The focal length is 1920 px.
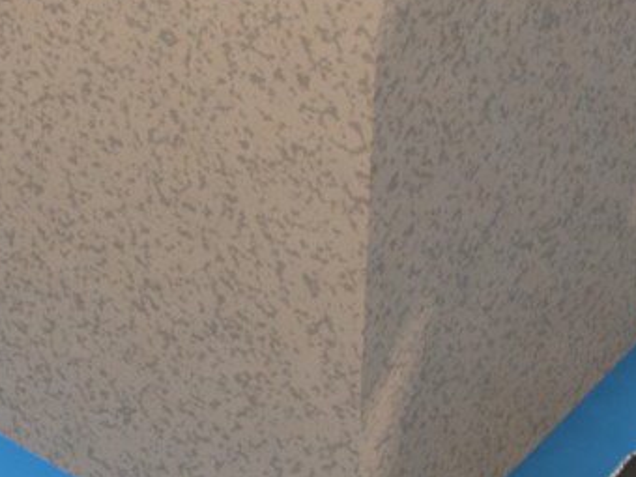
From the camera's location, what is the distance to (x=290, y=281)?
49.6 cm

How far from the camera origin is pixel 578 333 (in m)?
0.617

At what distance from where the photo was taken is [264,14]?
1.493 feet

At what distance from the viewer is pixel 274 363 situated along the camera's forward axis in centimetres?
51.7

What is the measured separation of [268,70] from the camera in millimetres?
464

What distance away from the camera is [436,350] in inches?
20.89
